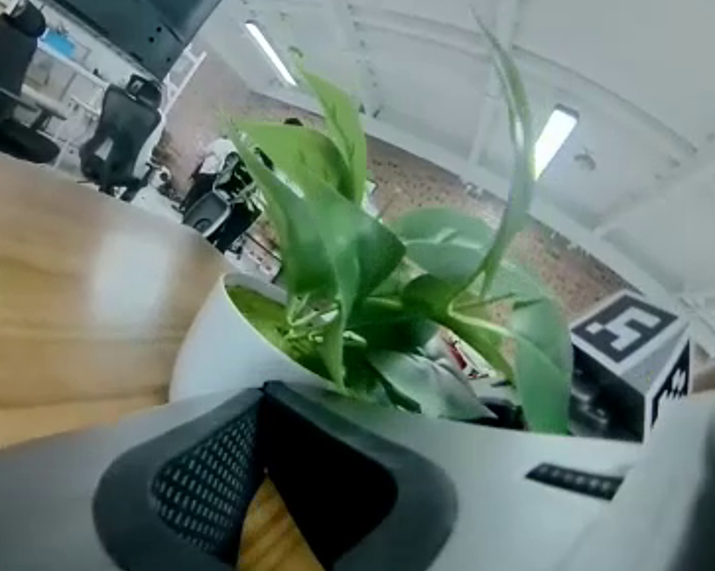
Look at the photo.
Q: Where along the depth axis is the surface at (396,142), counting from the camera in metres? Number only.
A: 4.19
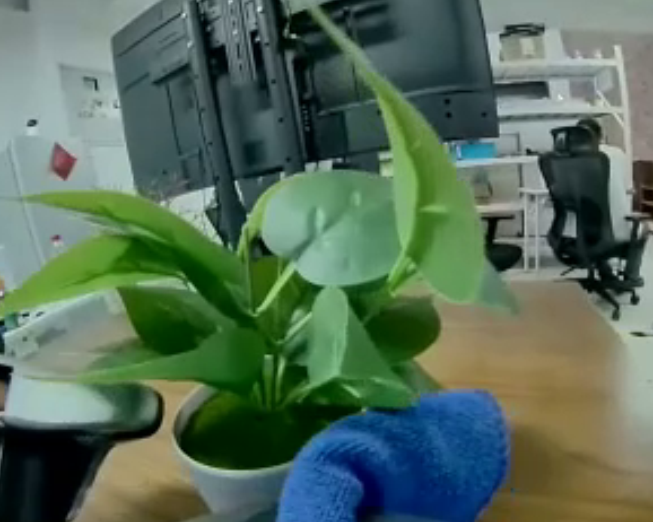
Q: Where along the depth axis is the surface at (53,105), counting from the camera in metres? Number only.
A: 1.88
